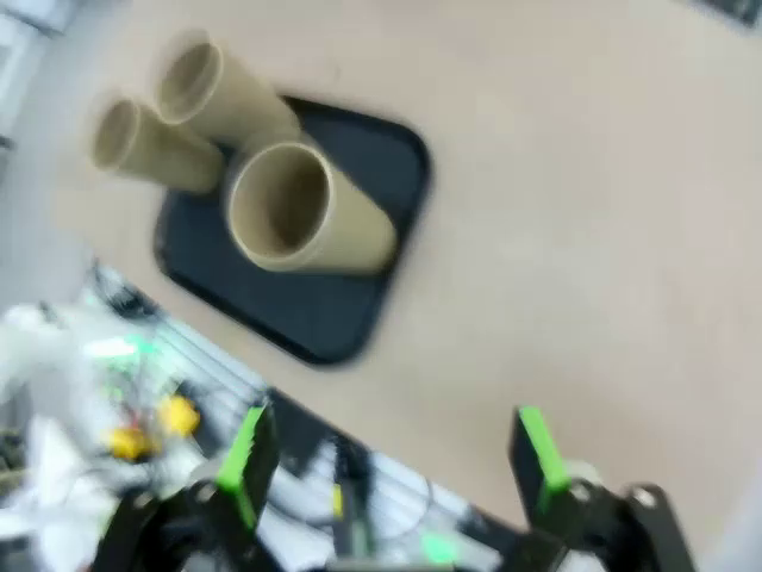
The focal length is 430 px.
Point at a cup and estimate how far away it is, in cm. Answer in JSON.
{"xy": [298, 215], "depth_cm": 39.1}
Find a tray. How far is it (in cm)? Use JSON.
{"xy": [318, 316], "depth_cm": 46.3}
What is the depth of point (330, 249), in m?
0.310
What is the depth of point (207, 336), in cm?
51.8
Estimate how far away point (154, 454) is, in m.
0.749
